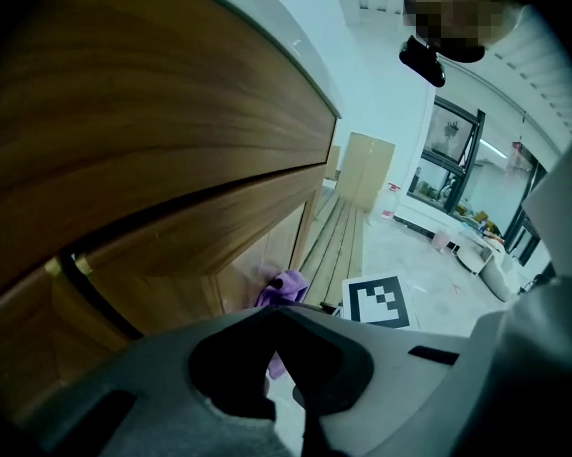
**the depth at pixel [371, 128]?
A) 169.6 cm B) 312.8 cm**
A

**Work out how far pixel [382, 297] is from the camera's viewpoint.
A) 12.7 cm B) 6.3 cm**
A

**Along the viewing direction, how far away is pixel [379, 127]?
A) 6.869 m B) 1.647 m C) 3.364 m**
B

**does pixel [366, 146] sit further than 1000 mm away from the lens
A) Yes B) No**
A

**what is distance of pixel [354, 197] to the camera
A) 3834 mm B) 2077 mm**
B

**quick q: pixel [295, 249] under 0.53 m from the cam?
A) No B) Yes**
B

